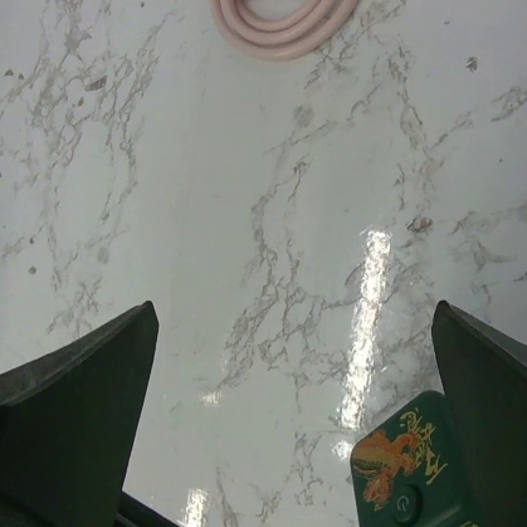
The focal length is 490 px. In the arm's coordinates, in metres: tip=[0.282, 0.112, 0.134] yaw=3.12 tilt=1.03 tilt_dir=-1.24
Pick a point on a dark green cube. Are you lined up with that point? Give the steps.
Dark green cube: pixel (415, 488)
Where the gripper would land, going straight down: (413, 301)
Offset right in the image ≈ 0.019 m
Offset up in the image ≈ -0.068 m
Image right, in the arm's axes = (cos(yaw), sin(yaw)) = (cos(3.12), sin(3.12)) = (-1.000, 0.022)
Image up, in the arm's axes = (-sin(yaw), cos(yaw)) = (-0.022, -1.000)
Move = offset right · image right + offset up · image up = 0.019 · (-1.000, 0.022) + (-0.068) · (-0.022, -1.000) = (-0.018, 0.068) m
New position = tip + move = (0.282, 0.112) + (-0.018, 0.068) = (0.264, 0.180) m
Length of the move = √((-0.018)² + 0.068²) = 0.070 m
Lined up (within 0.02 m)? 0.070 ≥ 0.02, so no
